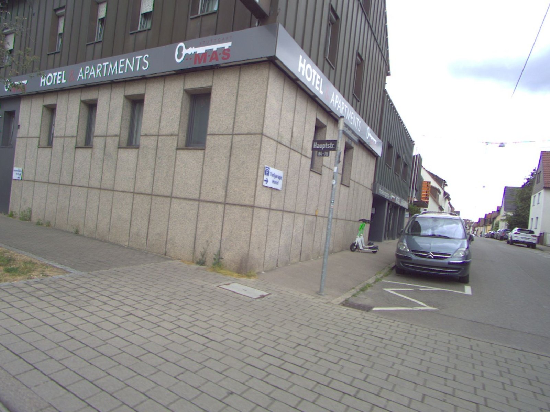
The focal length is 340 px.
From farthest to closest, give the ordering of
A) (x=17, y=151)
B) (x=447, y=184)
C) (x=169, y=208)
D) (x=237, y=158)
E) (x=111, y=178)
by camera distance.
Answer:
(x=447, y=184) → (x=17, y=151) → (x=111, y=178) → (x=169, y=208) → (x=237, y=158)

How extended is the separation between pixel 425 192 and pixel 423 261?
136 ft

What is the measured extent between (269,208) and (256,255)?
1.01 m

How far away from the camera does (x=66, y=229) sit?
981 cm

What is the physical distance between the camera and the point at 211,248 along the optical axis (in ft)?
23.7

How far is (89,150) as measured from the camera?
954cm

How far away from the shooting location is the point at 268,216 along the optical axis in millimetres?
7302

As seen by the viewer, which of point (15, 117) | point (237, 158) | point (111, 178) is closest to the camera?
point (237, 158)

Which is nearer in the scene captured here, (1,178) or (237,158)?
(237,158)

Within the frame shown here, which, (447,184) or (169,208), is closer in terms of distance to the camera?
(169,208)

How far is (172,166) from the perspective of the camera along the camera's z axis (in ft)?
26.1

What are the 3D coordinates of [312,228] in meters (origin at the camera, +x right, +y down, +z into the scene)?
(1.05, 0.61, 9.54)

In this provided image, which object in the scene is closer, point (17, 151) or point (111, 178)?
point (111, 178)

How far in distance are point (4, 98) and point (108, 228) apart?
768cm

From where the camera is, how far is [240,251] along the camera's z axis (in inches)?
269

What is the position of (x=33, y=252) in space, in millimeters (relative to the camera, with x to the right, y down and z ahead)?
(-4932, 917, 6679)

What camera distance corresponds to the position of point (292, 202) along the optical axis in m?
8.22

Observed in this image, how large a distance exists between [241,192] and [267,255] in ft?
4.90

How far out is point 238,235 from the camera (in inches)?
273

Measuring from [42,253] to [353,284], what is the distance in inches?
259

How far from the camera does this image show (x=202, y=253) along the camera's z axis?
7304 mm

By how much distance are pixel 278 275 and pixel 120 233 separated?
4.41 m

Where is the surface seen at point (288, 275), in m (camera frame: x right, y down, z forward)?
(0.29, 1.46, 7.37)
